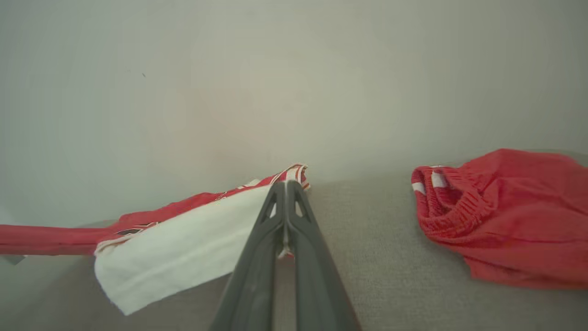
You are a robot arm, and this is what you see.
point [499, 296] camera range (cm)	15.9
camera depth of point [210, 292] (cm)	23.1
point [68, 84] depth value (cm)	48.5
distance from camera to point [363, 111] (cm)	42.7
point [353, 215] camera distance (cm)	27.5
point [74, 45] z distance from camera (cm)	43.7
